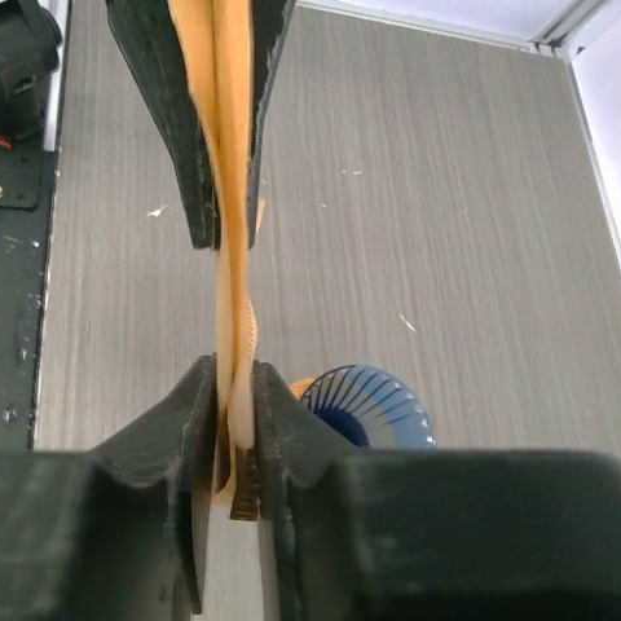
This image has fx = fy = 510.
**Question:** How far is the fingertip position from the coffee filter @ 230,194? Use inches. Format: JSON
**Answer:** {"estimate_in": 2.4}

